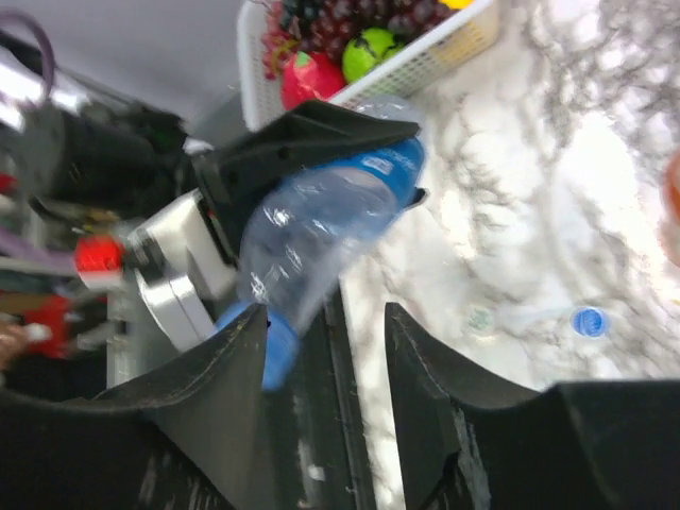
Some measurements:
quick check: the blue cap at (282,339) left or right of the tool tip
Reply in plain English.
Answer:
To grasp the blue cap at (282,339), the jaws have to slide left.
